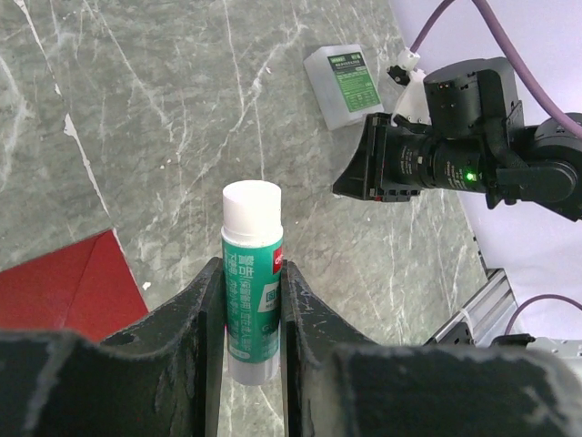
[request] What's the depth of the spot at pixel [256, 167] in this frame? Roughly is fine. Reply in plain English.
[reply] 476 mm from the camera.
[request] Looking at this photo, would you say the spot at pixel [69, 225] is nearer to the camera than the spot at pixel [325, 77]?
[reply] Yes
[request] what's the gap in depth from the spot at pixel [15, 20] to the spot at pixel [406, 322]
Roughly is fine. Reply in plain English.
[reply] Looks like 251 mm.
[request] Is the spot at pixel [506, 251] nearer to the point the photo was taken from than the spot at pixel [336, 243]?
[reply] No
[request] What's the straight distance from the spot at pixel [15, 20] over to the spot at pixel [506, 251]? Roughly is fine. Reply in plain English.
[reply] Roughly 838 mm in a straight line.
[request] Not the pixel distance, the real one: how far is the spot at pixel [256, 167] from the spot at pixel [325, 77]? Roughly is fine. Reply in plain English.
[reply] Close to 167 mm.
